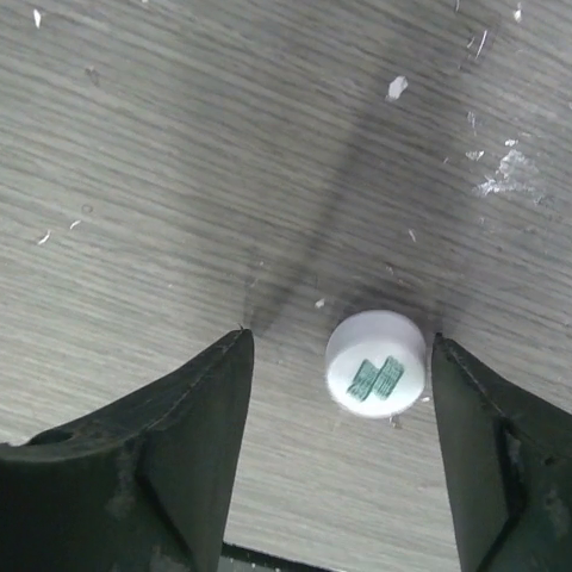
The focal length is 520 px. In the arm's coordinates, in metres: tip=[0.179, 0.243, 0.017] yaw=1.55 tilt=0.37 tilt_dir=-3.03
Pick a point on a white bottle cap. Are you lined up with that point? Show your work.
White bottle cap: pixel (377, 348)
Where the gripper would land: (339, 345)
Error right in the image ≈ 0.011 m
Error up in the image ≈ 0.006 m
Image right, in the arm's axes = (cos(yaw), sin(yaw)) = (cos(1.55), sin(1.55)) = (0.021, 1.000)
Image up, in the arm's axes = (-sin(yaw), cos(yaw)) = (-1.000, 0.021)
Move = error right × image right + error up × image up = 0.011 × (0.021, 1.000) + 0.006 × (-1.000, 0.021) = (-0.006, 0.011) m
New position = tip + move = (0.179, 0.243) + (-0.006, 0.011) = (0.173, 0.254) m
Distance to move = √((-0.006)² + 0.011²) = 0.013 m
Lined up (within 0.02 m)? 0.013 < 0.02, so yes
